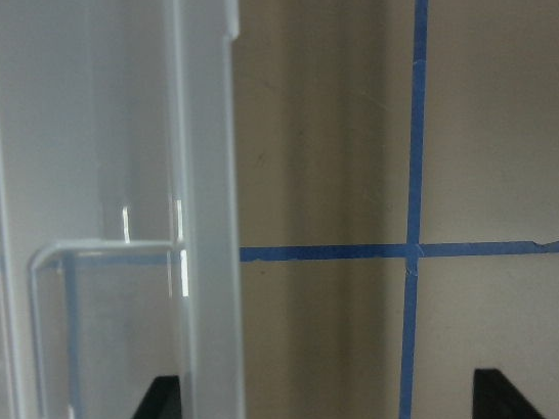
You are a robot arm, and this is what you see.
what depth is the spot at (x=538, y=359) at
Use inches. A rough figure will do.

15 in

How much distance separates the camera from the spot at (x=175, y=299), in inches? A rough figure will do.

13 in

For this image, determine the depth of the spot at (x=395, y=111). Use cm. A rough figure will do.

34 cm

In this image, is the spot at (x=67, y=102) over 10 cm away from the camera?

yes

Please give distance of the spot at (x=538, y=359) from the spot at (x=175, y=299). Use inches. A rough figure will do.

12 in

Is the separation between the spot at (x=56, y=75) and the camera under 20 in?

yes

